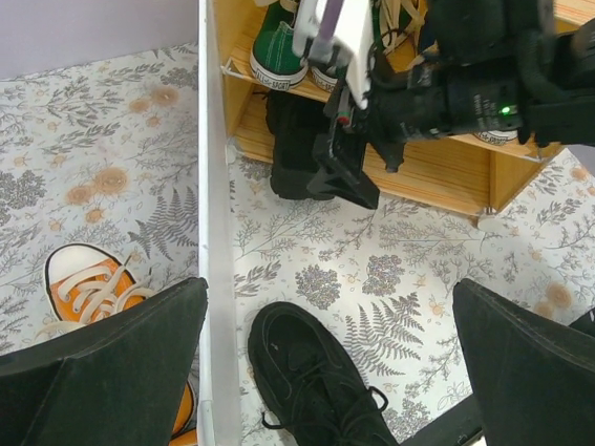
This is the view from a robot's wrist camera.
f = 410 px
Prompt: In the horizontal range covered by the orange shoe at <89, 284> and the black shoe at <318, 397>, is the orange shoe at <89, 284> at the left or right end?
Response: left

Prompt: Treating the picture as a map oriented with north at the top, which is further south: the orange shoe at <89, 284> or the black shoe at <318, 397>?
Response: the black shoe

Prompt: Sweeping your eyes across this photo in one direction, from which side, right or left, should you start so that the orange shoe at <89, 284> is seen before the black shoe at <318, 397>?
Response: left

